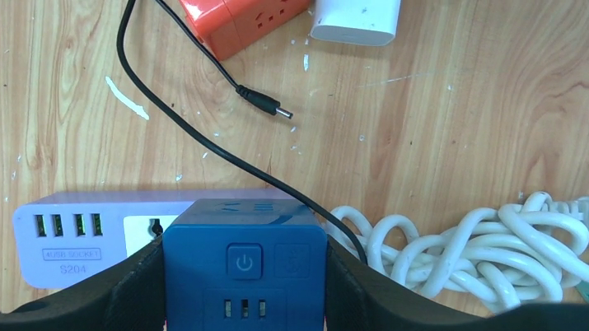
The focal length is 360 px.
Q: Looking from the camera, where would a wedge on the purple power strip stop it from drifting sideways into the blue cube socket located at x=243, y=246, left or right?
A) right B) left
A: A
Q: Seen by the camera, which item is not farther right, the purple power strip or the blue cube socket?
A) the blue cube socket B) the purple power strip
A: B
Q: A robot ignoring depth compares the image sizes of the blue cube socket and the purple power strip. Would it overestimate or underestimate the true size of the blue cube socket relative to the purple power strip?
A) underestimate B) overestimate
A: B
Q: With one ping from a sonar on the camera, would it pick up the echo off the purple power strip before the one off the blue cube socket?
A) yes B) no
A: B
